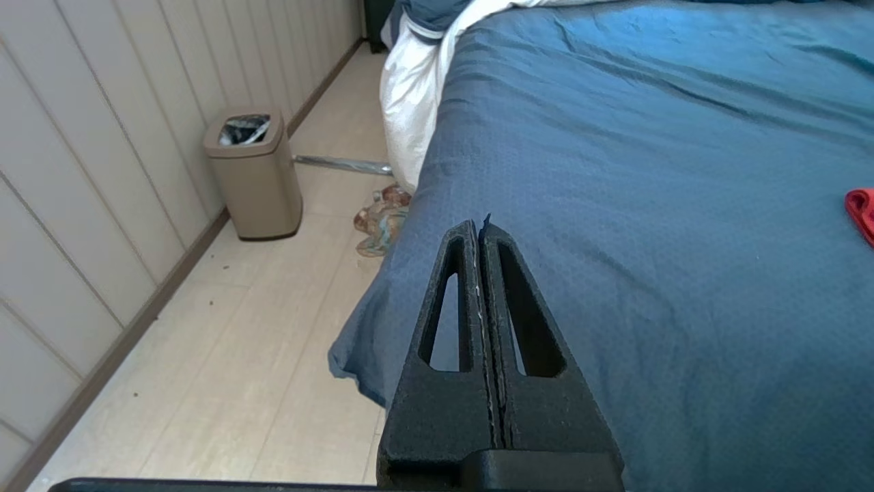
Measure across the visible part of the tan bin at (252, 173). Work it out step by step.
Physical span ≈ 32.0 cm
Edges: (237, 108), (268, 239)
Span in pixels = √((268 − 237)² + (239 − 108)²) = 135 px
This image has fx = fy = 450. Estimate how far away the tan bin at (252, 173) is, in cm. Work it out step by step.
Depth = focal length × physical span ÷ span in pixels = 450 × 32.0 ÷ 135 = 106.7 cm
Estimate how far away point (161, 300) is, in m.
0.942
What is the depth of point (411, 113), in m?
0.908
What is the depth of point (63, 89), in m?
0.709
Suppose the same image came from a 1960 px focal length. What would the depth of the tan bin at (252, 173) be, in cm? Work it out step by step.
Depth = focal length × physical span ÷ span in pixels = 1960 × 32.0 ÷ 135 = 464.6 cm
